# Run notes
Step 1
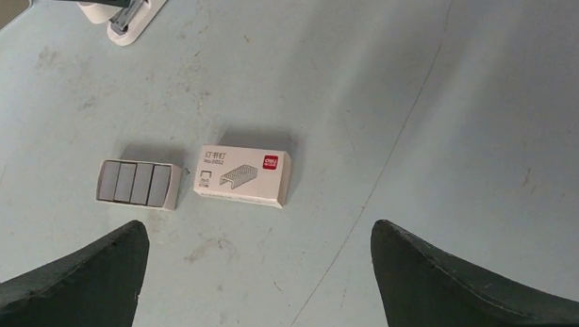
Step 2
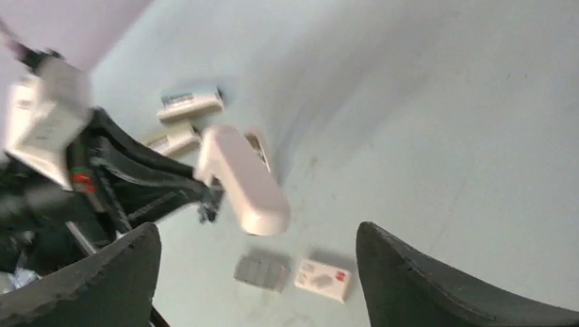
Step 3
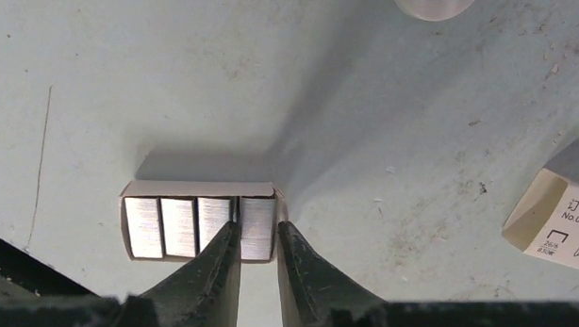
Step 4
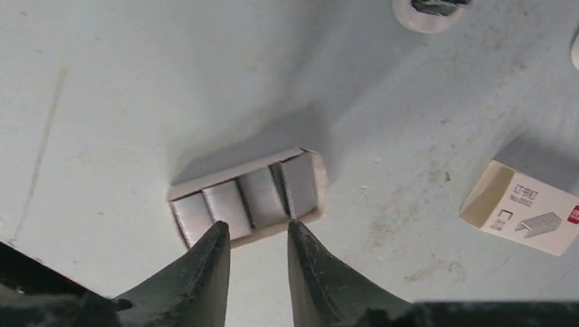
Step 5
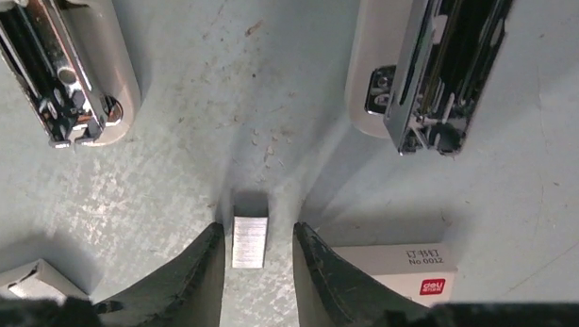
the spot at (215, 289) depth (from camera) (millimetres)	121
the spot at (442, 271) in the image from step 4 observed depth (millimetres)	215
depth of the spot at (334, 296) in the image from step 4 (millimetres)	79
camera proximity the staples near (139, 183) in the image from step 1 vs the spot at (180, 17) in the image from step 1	staples near (139, 183) in the image from step 1
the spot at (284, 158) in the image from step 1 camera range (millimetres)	236
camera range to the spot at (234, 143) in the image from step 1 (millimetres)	262
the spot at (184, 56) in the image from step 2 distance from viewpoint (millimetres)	676
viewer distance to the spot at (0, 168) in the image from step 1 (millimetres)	308
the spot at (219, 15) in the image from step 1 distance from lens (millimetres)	290
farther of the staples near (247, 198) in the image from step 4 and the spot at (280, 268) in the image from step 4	spot at (280, 268) in the image from step 4
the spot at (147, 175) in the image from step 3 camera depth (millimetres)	153
